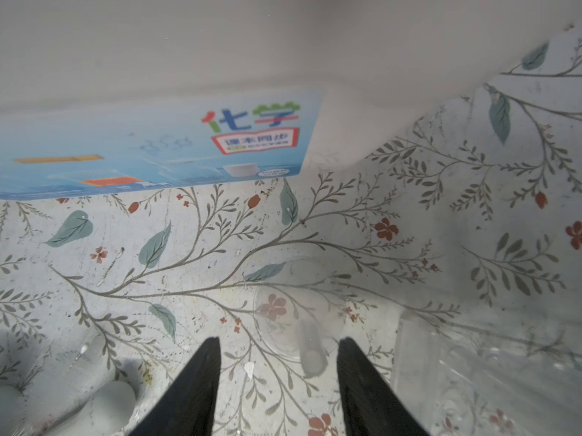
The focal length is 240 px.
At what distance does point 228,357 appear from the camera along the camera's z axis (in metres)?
0.160

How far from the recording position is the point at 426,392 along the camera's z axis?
0.526 feet

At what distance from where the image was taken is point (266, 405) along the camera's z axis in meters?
0.158

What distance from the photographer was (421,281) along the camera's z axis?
0.551 feet

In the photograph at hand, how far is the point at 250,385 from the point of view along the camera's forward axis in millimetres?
159

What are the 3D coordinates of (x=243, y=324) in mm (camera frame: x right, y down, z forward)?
(-32, 66, 162)

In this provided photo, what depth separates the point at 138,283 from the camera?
0.532ft

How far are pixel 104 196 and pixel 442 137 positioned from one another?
0.242 meters

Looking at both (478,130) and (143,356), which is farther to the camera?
(478,130)

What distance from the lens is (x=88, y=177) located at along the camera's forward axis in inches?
4.69

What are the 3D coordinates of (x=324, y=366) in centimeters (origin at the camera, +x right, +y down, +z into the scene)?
(2.0, 8.7, 15.6)

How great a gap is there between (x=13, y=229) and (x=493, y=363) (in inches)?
13.10

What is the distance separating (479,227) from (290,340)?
0.146 m

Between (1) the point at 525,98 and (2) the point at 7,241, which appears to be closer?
(2) the point at 7,241

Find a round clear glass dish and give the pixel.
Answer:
(295, 313)

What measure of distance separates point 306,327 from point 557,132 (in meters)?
0.216

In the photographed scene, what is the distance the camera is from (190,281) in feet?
0.536

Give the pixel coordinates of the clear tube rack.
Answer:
(473,370)
